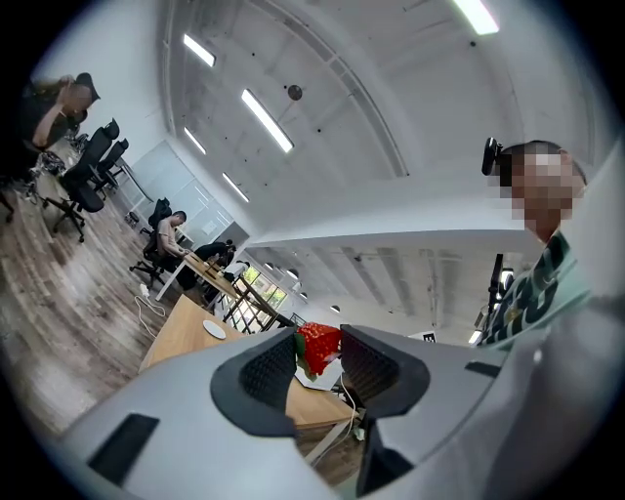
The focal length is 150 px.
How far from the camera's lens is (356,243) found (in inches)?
67.05

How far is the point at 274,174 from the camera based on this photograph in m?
3.924

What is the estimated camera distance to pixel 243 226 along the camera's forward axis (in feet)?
17.710

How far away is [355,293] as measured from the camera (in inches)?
286.25

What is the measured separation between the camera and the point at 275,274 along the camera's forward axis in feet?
25.981

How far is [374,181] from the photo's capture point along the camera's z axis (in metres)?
2.392

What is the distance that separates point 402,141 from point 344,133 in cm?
99.4

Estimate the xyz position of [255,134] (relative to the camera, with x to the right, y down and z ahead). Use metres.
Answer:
(-1.526, -3.008, 3.000)

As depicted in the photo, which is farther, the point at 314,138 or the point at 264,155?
the point at 264,155

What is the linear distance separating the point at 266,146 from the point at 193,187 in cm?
315.1

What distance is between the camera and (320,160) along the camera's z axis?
9.010 feet

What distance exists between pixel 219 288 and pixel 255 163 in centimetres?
389.4

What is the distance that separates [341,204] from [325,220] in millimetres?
422

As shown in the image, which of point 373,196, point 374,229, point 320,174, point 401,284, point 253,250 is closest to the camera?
point 374,229

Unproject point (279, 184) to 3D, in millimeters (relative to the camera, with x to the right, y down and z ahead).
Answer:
(-1084, -2081, 4172)

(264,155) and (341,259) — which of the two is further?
(341,259)

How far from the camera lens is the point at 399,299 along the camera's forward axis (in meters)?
4.742
